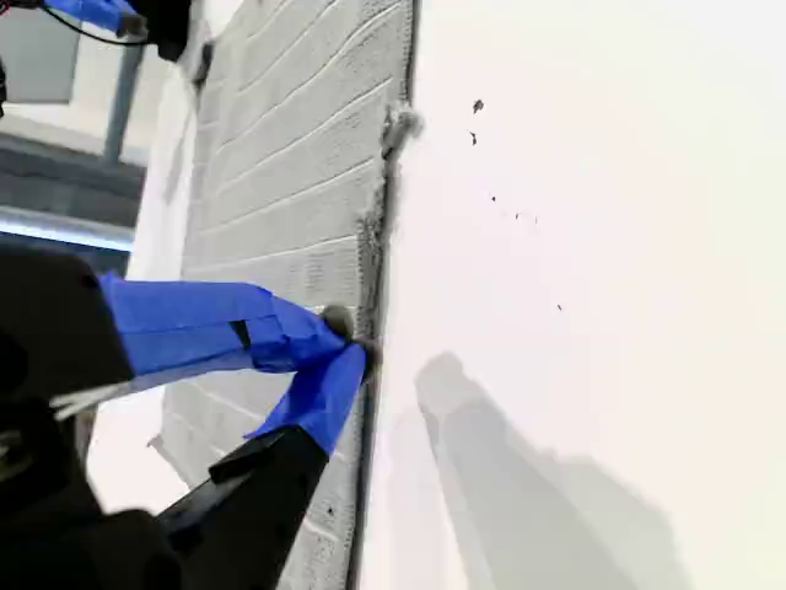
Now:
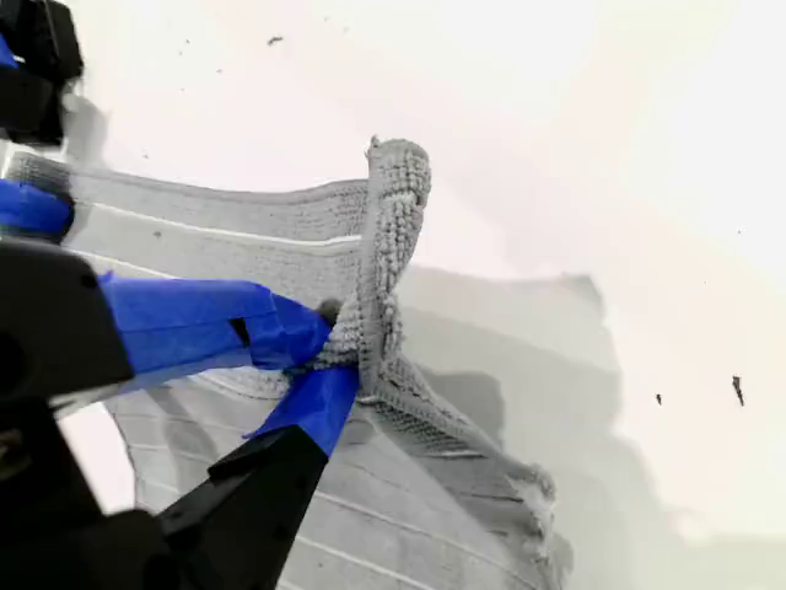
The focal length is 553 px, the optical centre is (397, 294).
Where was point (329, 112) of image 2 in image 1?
out of view
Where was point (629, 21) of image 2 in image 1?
out of view
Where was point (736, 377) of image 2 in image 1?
out of view
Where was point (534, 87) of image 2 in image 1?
out of view
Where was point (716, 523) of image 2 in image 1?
out of view
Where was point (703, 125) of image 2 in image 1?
out of view
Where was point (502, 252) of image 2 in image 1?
out of view
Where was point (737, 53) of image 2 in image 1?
out of view
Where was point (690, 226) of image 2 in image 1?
out of view
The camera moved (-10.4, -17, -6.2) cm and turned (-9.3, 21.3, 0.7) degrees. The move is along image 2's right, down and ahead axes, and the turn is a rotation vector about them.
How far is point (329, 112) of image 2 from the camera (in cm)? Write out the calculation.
Same point in image 1: out of view, so can't triangulate
Estimated depth ≈ 26.7 cm
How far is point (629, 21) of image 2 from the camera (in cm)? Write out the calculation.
Same point in image 1: out of view, so can't triangulate
Estimated depth ≈ 18.8 cm
